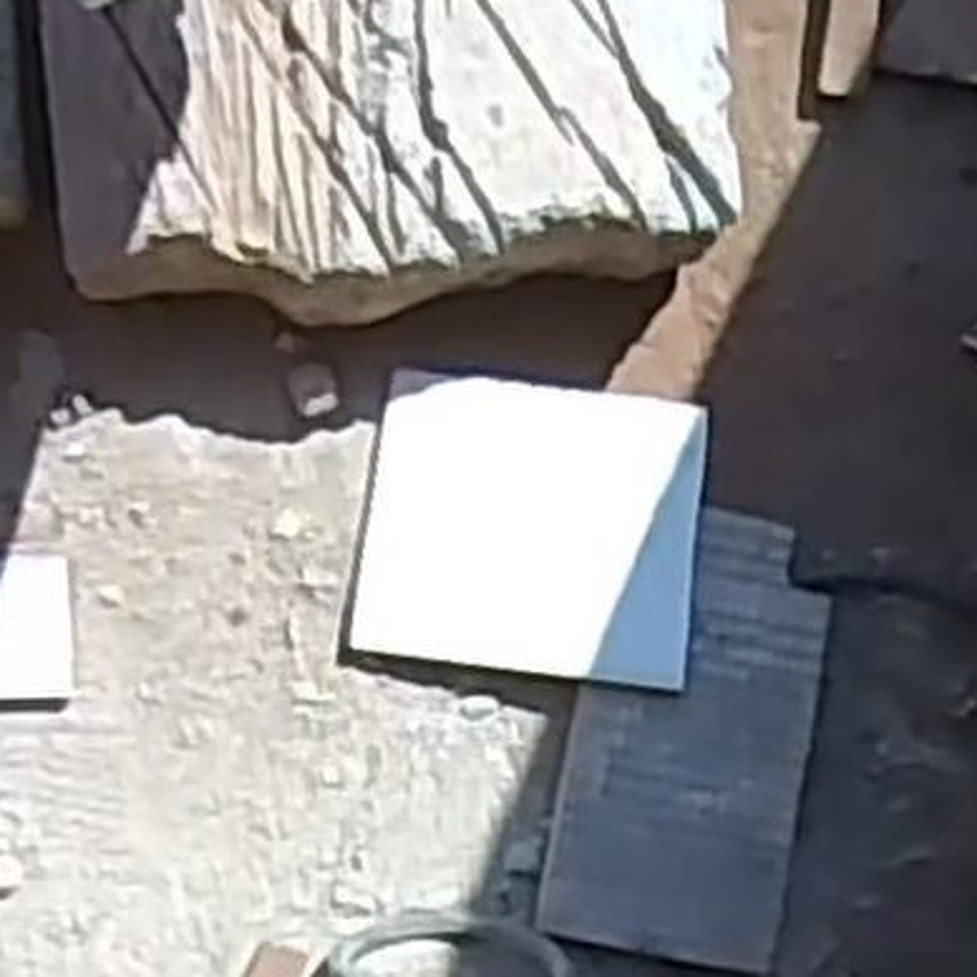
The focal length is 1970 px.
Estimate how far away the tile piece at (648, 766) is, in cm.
63.7
